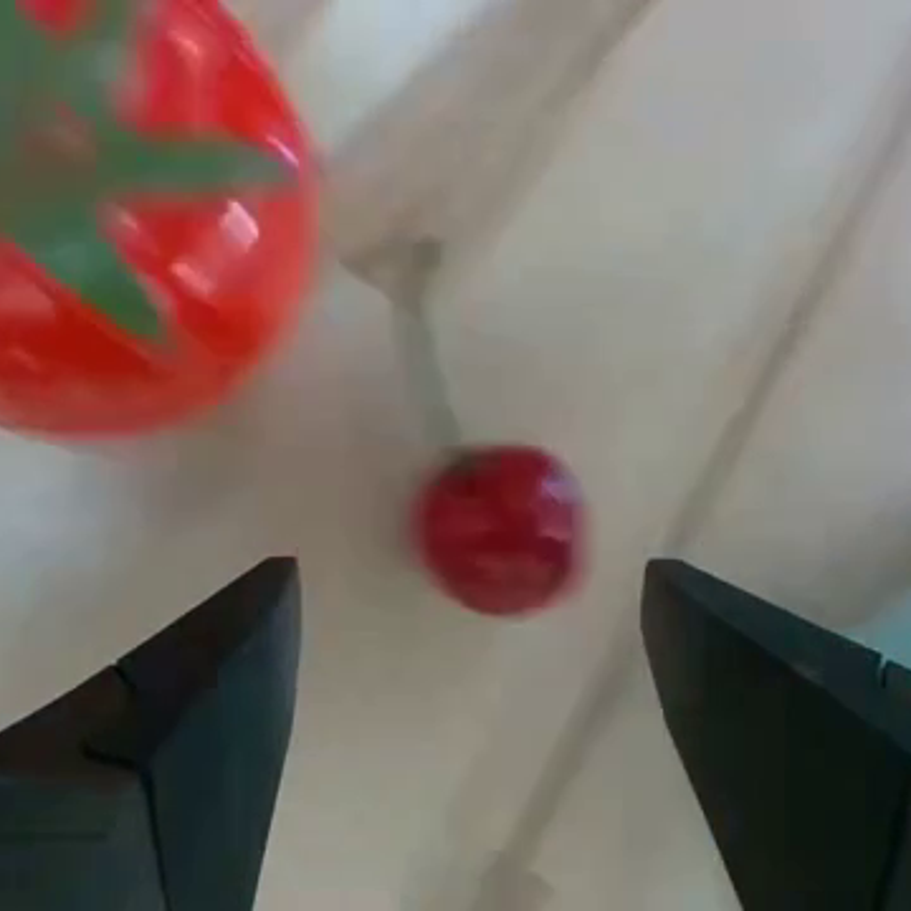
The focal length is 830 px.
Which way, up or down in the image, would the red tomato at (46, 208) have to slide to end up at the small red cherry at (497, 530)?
down
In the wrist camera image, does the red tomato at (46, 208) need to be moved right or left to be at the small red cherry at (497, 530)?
right
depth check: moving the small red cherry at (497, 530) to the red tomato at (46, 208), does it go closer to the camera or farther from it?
closer
